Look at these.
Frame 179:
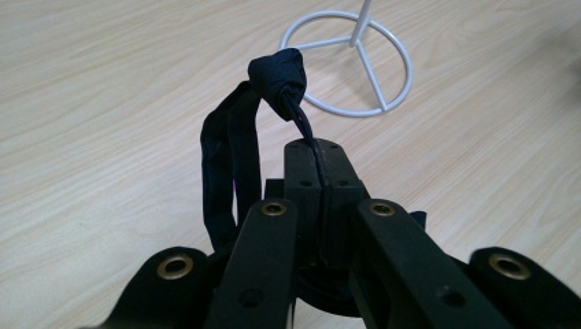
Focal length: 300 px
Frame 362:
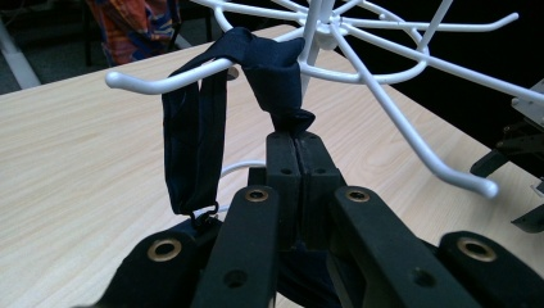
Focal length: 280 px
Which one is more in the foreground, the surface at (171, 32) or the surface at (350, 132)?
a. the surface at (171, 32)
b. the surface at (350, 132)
b.
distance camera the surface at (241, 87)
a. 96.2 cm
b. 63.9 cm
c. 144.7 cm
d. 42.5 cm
d.
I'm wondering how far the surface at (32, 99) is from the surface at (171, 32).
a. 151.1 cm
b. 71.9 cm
b.
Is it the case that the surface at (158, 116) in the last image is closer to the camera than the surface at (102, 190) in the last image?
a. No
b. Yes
a.
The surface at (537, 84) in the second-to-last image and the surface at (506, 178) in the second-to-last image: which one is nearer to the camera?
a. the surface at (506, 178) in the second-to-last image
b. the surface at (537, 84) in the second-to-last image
a.
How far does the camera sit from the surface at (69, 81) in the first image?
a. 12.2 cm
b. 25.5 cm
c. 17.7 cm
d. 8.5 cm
b.
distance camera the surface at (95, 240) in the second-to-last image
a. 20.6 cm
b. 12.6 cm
a.
